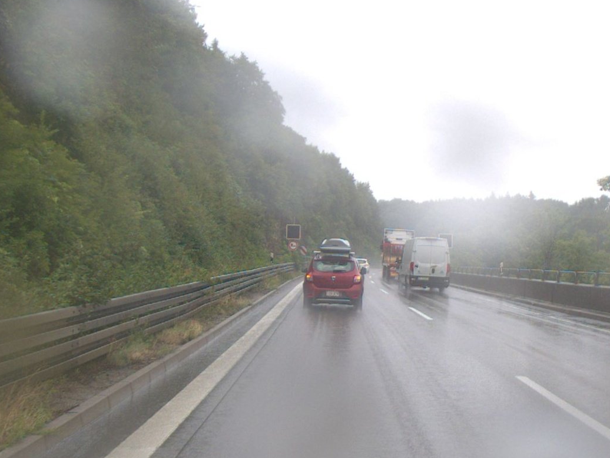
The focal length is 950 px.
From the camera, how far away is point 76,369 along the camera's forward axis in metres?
11.1

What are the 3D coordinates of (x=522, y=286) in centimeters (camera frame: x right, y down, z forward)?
(911, 229, 3921)

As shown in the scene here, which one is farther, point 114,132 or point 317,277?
point 114,132

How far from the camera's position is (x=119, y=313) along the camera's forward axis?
12.3 m

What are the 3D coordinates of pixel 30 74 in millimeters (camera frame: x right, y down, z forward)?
(-6779, -3639, 24352)

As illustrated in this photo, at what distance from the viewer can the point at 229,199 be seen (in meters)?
43.1

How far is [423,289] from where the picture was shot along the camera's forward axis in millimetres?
44998

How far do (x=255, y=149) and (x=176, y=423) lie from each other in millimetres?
66130

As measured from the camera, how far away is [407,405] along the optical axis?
9740mm

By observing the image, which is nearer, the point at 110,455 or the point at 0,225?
the point at 110,455

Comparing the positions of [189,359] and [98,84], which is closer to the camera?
[189,359]

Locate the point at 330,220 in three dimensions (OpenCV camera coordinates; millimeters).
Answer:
(1998, -640, 74994)

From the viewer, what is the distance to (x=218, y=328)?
1749 cm

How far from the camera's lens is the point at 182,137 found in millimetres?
42601

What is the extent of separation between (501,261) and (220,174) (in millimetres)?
15337

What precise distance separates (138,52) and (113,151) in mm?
23603

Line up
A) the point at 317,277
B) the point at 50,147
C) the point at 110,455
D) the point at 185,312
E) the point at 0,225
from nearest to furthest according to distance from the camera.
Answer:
the point at 110,455, the point at 0,225, the point at 185,312, the point at 50,147, the point at 317,277

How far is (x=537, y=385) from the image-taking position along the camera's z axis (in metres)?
11.6

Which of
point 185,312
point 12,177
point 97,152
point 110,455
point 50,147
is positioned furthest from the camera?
point 97,152

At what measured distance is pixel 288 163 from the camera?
7494 cm

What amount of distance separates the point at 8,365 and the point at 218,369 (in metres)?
4.51

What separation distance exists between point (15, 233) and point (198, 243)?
18.2m

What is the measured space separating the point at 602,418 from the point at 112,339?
638 cm
